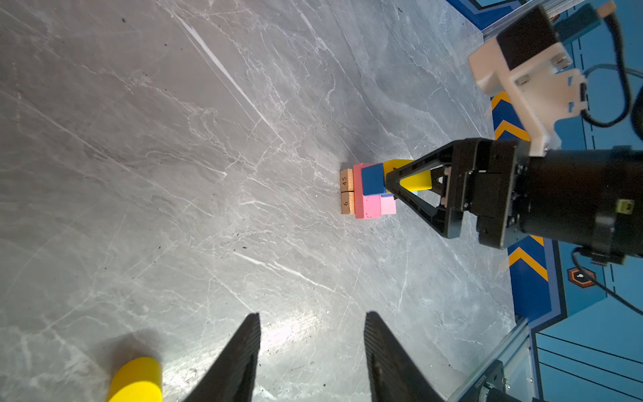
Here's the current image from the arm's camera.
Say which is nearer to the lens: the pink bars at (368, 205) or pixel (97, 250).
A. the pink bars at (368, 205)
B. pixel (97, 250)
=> B
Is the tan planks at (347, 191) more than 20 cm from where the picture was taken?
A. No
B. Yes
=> B
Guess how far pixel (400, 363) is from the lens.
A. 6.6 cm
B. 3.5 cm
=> A
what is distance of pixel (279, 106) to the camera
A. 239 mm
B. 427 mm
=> A
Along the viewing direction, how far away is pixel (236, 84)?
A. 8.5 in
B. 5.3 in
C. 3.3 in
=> A
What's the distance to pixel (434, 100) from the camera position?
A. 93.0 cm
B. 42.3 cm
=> B
